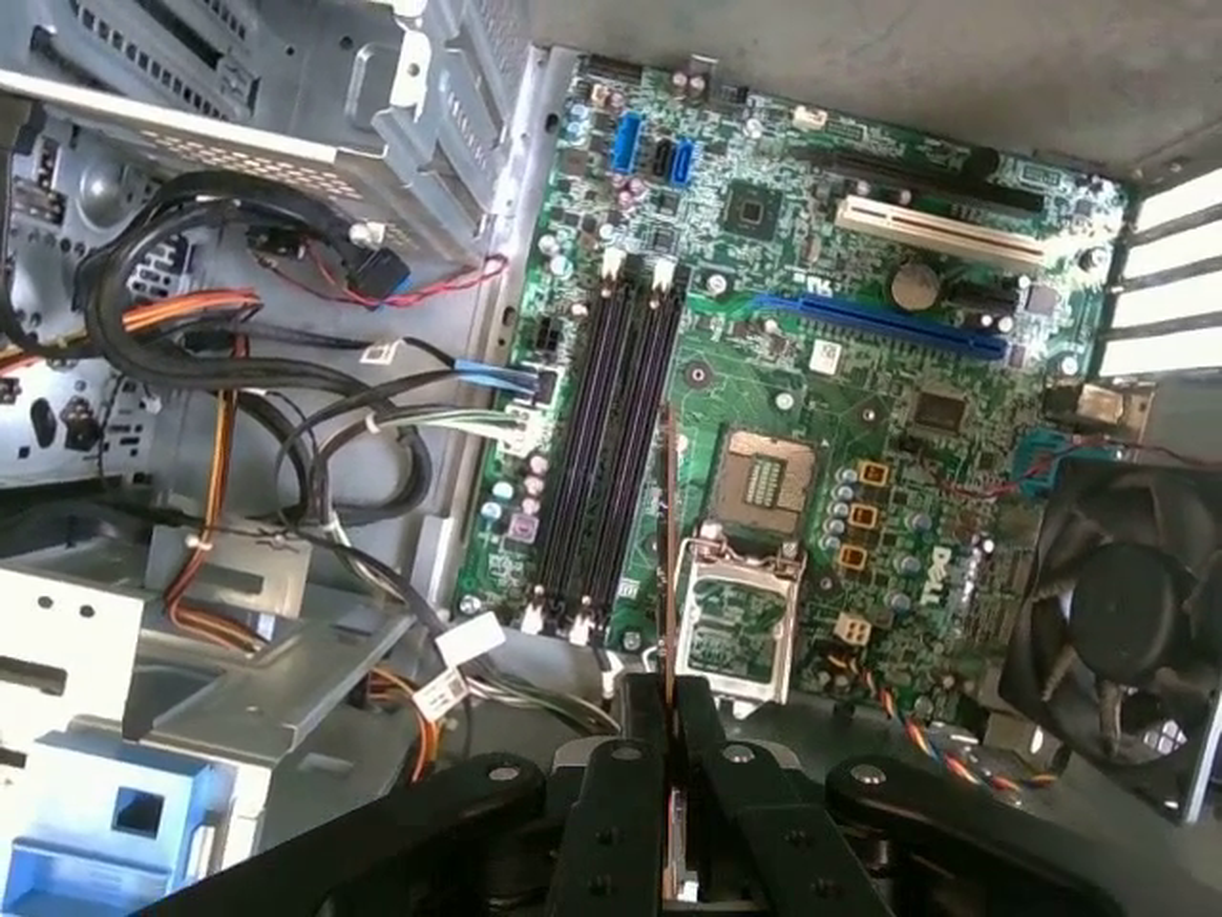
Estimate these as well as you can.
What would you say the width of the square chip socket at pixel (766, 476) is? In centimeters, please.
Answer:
Around 3.9 cm, I'd say.
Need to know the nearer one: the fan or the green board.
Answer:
Pretty sure it's the fan.
